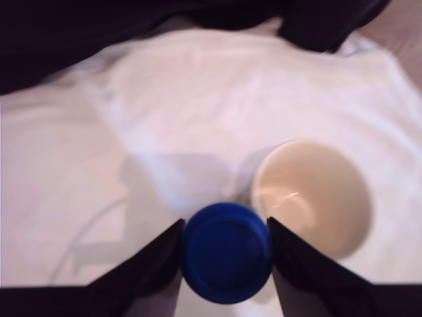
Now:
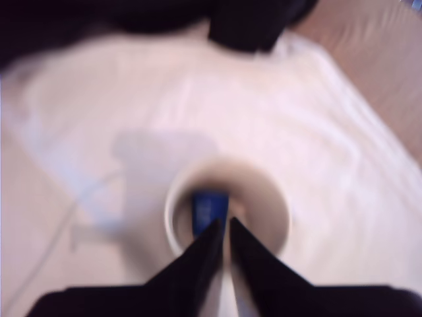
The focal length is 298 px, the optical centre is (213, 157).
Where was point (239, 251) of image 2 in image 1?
on the gripper
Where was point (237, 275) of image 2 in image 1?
on the gripper
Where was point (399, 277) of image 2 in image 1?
out of view
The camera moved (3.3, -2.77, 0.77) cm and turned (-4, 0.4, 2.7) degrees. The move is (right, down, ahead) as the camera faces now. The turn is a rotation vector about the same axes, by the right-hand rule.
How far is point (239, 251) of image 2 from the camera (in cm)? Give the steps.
Match in image 1: it moves with the camera, so can't triangulate
Depth by eye ≈ 10.1 cm
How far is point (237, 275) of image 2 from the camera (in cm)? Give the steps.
Match in image 1: it moves with the camera, so can't triangulate
Depth by eye ≈ 10.6 cm
